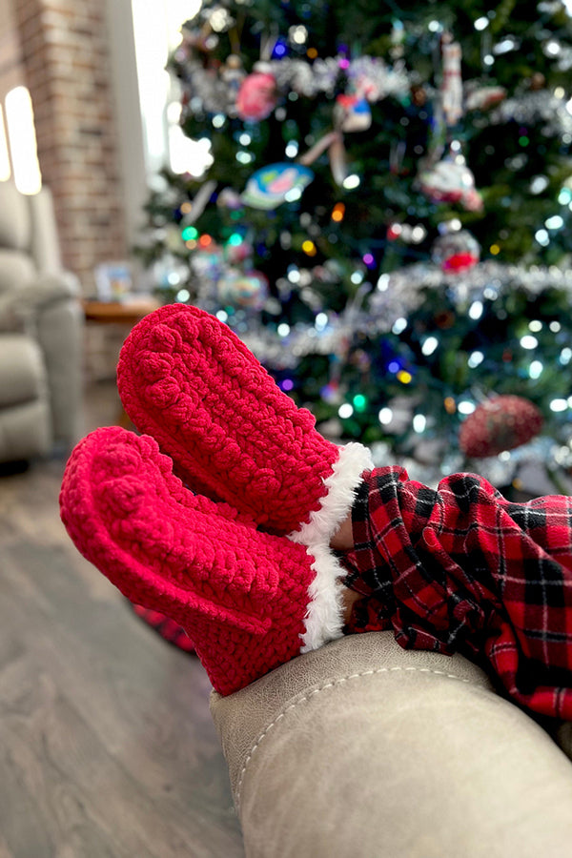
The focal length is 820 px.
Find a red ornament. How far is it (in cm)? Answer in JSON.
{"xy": [500, 426], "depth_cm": 121.7}
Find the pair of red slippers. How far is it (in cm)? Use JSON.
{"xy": [214, 499], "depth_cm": 62.2}
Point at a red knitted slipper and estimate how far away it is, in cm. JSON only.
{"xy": [195, 561], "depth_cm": 54.4}
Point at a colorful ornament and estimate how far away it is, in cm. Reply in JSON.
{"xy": [451, 80], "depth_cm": 114.9}
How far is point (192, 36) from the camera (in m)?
1.365
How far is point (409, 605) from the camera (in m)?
0.586
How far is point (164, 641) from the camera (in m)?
1.091
